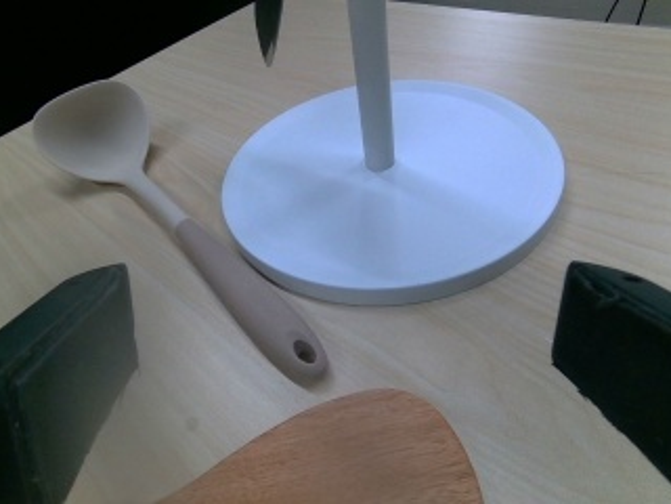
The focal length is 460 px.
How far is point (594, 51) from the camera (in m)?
0.357
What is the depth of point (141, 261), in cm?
28.5
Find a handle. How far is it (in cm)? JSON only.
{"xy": [277, 330], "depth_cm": 21.2}
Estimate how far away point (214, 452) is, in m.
0.192
